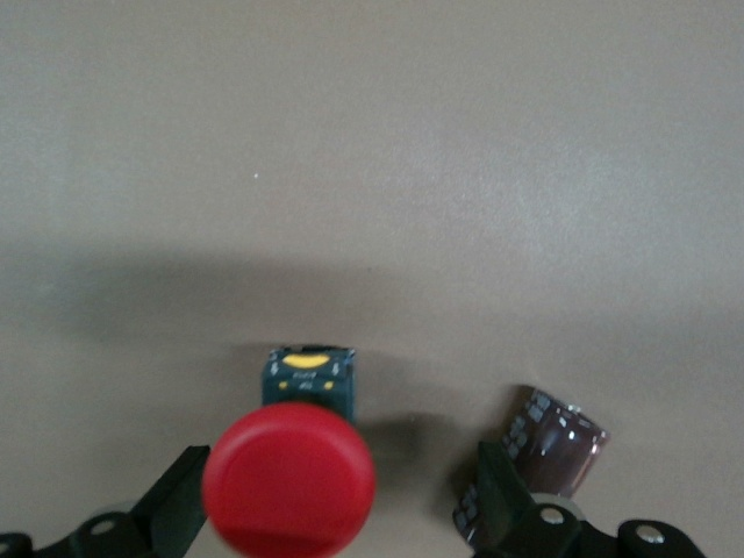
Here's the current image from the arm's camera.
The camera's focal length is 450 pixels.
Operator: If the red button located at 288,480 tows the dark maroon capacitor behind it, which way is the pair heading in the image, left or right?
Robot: left
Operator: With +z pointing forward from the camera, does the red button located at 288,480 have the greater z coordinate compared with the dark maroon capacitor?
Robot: no
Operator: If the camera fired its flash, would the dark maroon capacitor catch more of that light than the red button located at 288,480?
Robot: no
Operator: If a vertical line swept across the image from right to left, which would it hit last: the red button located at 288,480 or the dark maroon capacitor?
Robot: the red button
